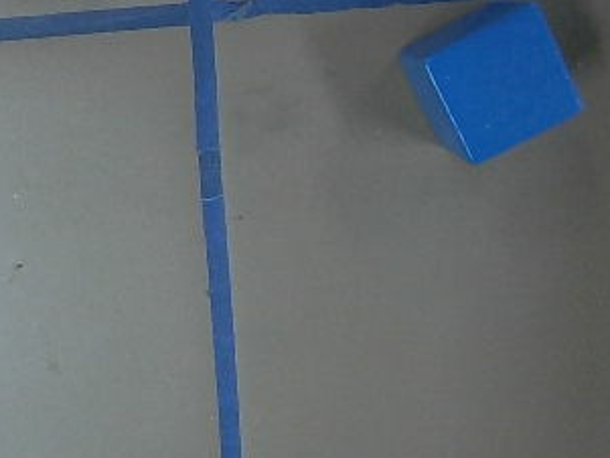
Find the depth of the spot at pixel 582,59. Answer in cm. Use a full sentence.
From the look of it, the spot at pixel 582,59 is 43.3cm from the camera.
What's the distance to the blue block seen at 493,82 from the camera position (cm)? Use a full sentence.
From the viewpoint of this photo, the blue block seen at 493,82 is 38.1cm away.
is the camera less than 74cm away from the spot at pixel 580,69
Yes
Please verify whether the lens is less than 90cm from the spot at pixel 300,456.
Yes
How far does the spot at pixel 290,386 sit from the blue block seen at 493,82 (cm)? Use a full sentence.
Measured in 3D, the distance from the blue block seen at 493,82 to the spot at pixel 290,386 is 17.2cm.
